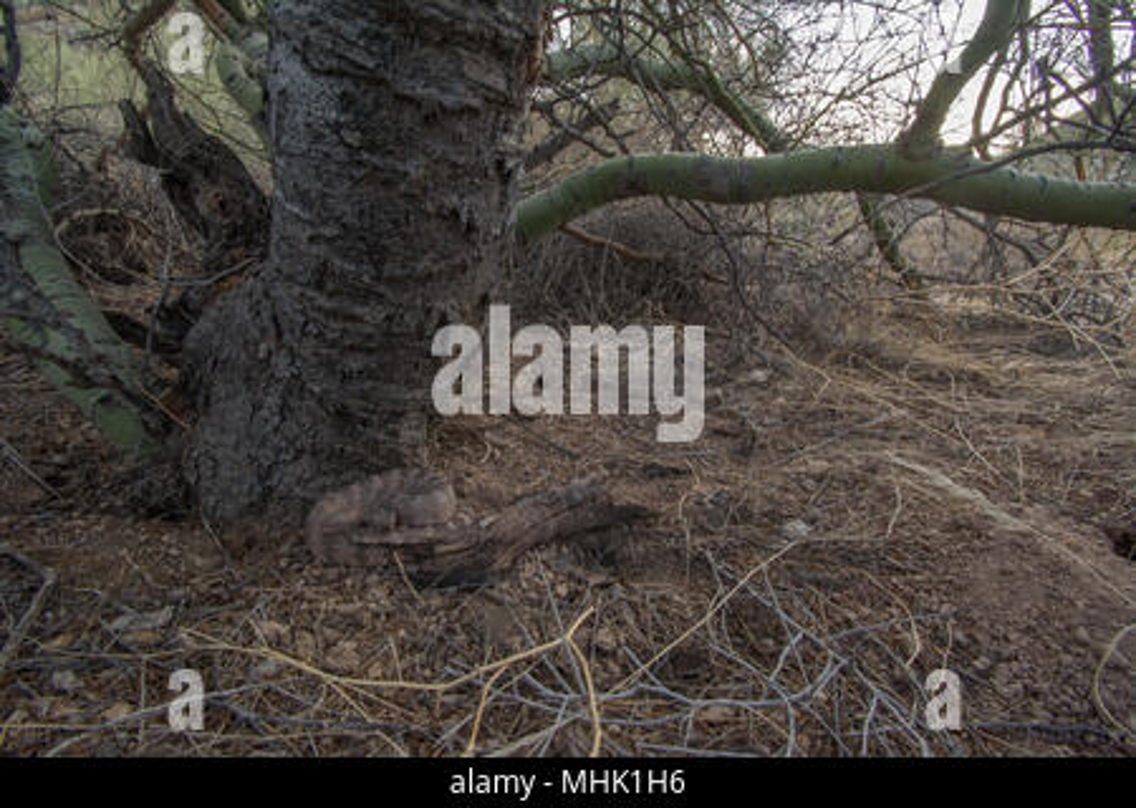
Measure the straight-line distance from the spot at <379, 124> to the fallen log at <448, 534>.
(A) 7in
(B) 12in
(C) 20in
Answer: (C)
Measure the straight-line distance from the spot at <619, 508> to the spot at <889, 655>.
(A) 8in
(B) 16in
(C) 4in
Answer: (B)
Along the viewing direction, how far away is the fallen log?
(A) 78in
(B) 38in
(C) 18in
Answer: (B)
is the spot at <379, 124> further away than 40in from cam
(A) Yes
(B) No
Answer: (B)
